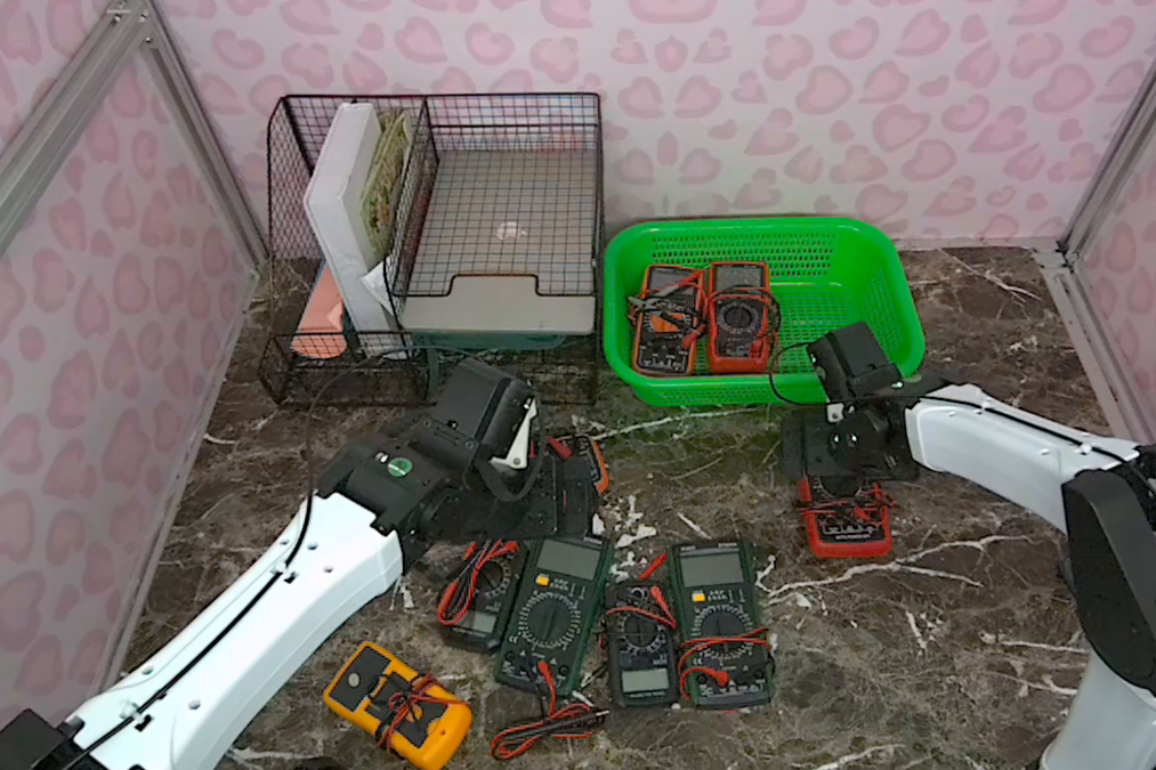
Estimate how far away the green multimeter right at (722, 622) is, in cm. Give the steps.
Physical size: about 16.7 cm
Edges: (716, 539), (729, 706)
Size in the image = sqrt((729 - 716)^2 + (706 - 539)^2) = 168 px
Focal length: about 850 px
Distance = focal length * physical size / size in the image = 850 * 16.7 / 168 = 84.5 cm
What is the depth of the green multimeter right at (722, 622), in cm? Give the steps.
Physical size: about 9.1 cm
Edges: (677, 626), (766, 619)
Size in the image = sqrt((766 - 677)^2 + (626 - 619)^2) = 89 px
Distance = focal length * physical size / size in the image = 850 * 9.1 / 89 = 86.9 cm
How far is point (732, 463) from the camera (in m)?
1.012
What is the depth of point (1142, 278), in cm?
113.2
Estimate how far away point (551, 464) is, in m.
0.704
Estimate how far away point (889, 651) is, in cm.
86.9
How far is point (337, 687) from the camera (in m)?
0.822
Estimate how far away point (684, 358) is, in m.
1.063
